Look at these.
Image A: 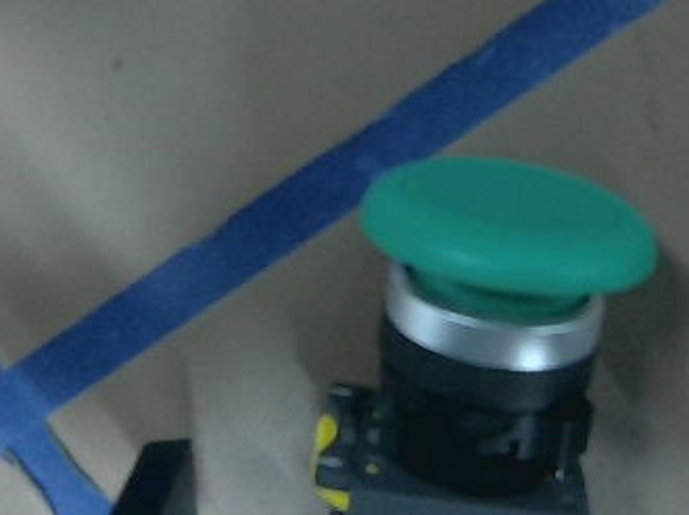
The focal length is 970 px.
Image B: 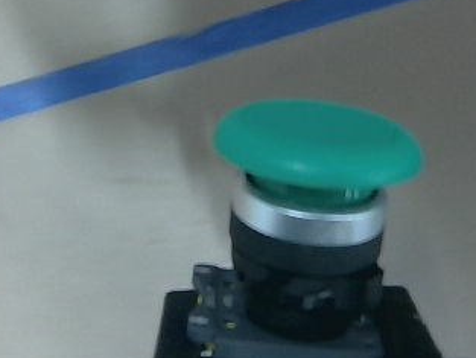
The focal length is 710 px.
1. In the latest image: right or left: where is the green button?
right
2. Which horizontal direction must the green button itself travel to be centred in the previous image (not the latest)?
left
